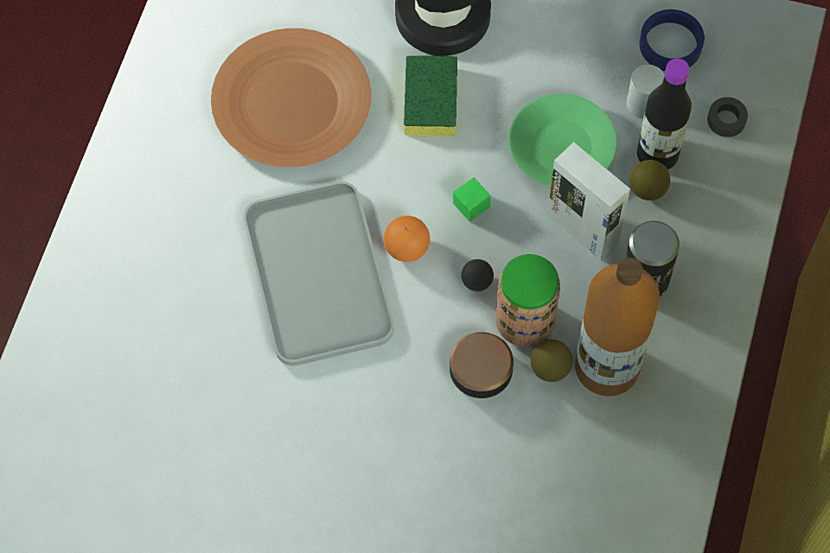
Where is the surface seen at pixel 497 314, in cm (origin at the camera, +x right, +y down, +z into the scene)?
(11.0, 5.1, 240.3)

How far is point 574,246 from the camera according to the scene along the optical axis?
249.2 centimetres

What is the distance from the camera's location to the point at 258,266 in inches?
97.71

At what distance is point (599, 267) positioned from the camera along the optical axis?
97.59 inches

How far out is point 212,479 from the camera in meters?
2.358

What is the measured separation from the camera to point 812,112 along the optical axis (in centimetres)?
361.7

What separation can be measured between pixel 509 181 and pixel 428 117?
146mm

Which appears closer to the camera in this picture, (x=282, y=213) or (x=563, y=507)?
(x=563, y=507)

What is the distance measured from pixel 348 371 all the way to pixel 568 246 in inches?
13.93

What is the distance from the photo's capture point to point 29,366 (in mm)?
2427

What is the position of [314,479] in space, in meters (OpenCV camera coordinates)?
(-0.132, 0.267, 2.356)

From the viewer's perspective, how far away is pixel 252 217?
2514 millimetres

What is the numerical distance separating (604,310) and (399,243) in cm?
36.9

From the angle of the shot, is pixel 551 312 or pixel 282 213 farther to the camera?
pixel 282 213

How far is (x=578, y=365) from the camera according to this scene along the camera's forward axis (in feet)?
7.809

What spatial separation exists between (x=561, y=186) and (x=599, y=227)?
75 millimetres
